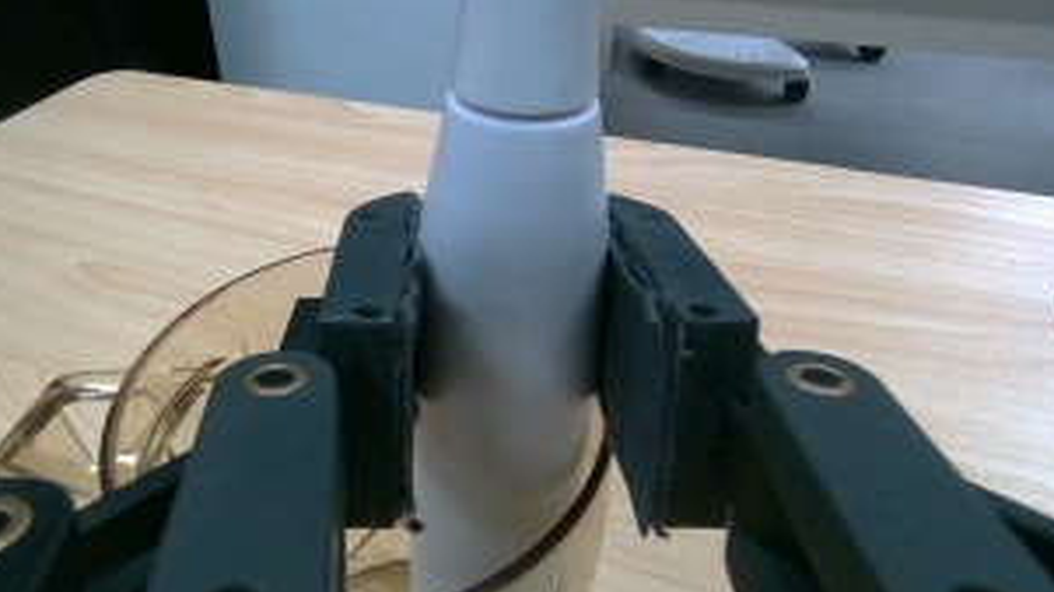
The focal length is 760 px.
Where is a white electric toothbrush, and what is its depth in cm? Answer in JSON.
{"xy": [516, 194], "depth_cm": 8.4}
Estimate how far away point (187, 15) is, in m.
1.306
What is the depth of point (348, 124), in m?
0.423
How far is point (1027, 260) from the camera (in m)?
0.291
